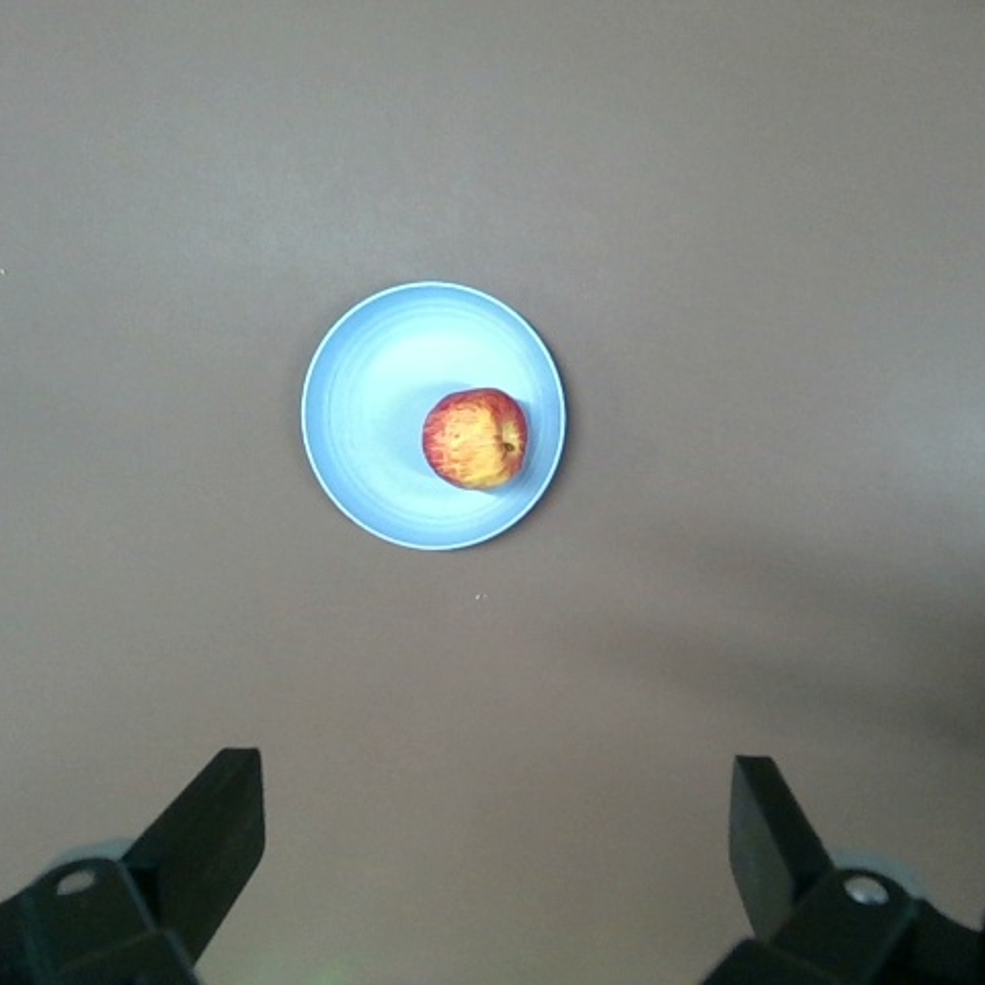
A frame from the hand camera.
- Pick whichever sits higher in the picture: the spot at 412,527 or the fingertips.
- the spot at 412,527
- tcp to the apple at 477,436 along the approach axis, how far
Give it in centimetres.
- 38.9 cm
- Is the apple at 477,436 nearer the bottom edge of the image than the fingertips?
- no
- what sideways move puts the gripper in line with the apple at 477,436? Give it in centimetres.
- 3.9 cm left
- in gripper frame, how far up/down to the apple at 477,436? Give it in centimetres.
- 7.3 cm up
